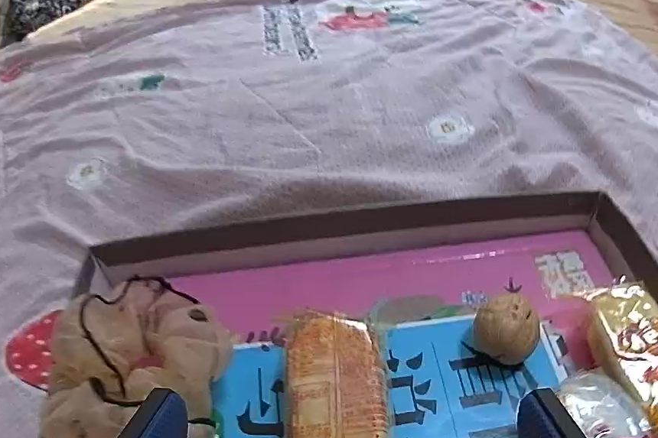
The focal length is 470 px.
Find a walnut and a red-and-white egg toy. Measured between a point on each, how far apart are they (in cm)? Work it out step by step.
Walnut: at (506, 330), depth ≈ 20.1 cm
Red-and-white egg toy: at (602, 417), depth ≈ 14.9 cm
Offset in the image plane ≈ 3.5 cm
Depth offset = 20.1 - 14.9 = 5.2 cm
Straight-line distance = √(offset in the image plane² + depth offset²) = √(3.5² + 5.2²) = 6.3 cm
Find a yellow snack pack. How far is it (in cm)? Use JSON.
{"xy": [643, 353], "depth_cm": 18.7}
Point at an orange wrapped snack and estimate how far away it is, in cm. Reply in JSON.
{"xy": [337, 403], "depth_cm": 17.8}
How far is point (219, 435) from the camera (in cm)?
19.6
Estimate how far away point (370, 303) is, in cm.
24.2
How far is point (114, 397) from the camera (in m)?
0.151
